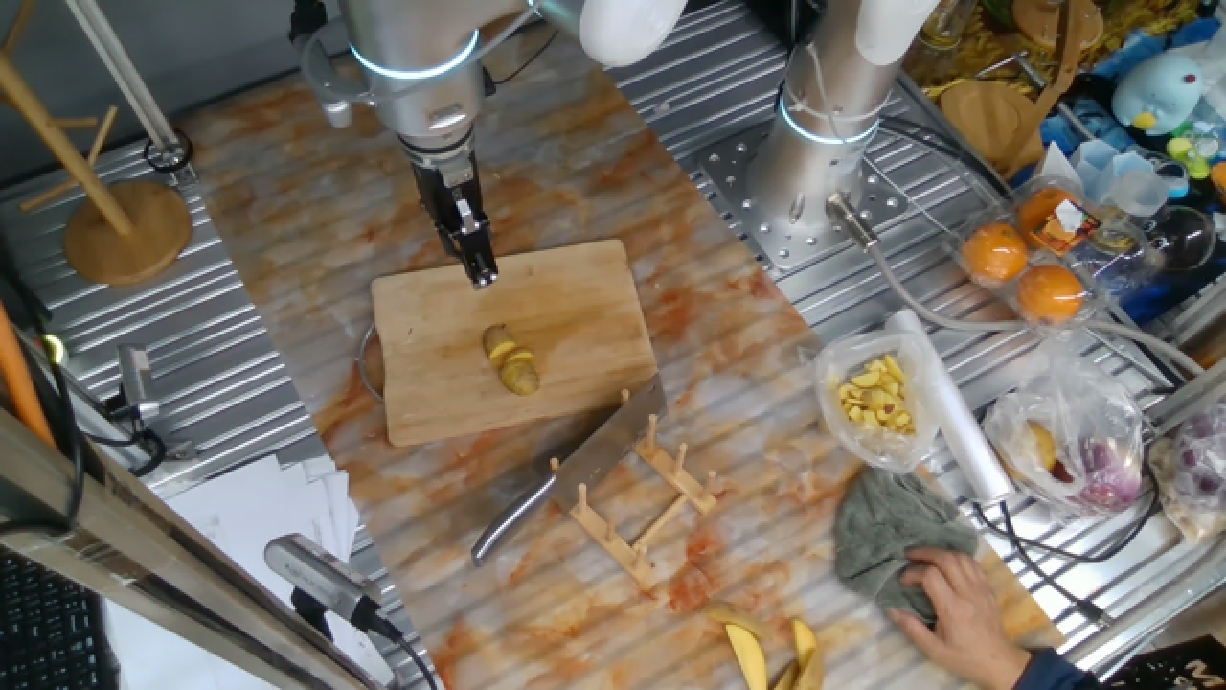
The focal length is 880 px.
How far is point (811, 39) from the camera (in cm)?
100.2
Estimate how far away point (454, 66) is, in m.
0.69
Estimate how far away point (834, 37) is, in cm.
96.4
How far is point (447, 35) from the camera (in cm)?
66.1
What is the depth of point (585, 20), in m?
0.62
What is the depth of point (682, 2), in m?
0.66
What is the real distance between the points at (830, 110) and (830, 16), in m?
0.12
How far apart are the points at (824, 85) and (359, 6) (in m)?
0.58
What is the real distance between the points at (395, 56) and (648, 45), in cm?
19.0
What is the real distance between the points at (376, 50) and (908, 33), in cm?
58.3
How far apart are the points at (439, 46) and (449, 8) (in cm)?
3.3
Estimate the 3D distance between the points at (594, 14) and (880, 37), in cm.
43.7
